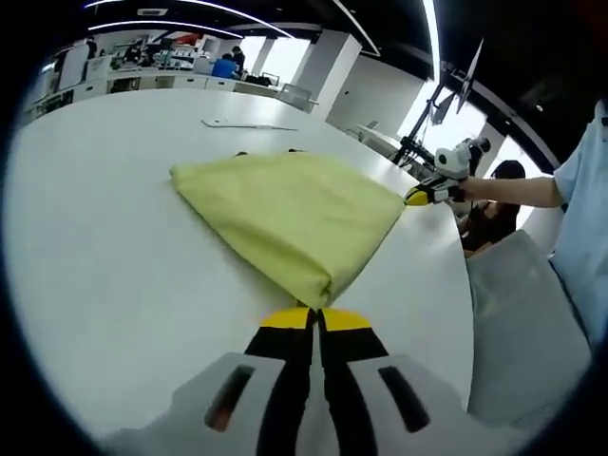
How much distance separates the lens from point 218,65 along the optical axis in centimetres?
166.8

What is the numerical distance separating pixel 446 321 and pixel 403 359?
0.189 metres

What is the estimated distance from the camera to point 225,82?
5.713 ft

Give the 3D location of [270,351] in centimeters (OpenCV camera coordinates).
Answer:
(-1.8, 5.3, 6.9)

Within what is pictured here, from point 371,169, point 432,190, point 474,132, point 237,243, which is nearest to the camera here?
point 237,243

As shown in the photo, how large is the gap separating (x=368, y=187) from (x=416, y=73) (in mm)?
5220

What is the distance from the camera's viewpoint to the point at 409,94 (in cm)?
369.0

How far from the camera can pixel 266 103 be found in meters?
0.809

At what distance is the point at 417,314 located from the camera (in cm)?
17.3

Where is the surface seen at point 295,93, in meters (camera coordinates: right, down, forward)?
(-0.259, -1.891, 2.490)

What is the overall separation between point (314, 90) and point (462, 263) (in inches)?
172.77

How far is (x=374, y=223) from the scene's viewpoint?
0.259 m

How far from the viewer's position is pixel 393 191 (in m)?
0.473

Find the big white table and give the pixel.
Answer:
[104,247]

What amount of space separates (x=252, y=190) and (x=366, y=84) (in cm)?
532.7

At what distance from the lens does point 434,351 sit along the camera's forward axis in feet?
0.460

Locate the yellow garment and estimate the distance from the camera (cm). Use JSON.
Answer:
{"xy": [290, 214], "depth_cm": 20.0}

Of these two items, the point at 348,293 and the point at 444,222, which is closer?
the point at 348,293

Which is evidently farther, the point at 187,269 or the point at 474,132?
the point at 474,132
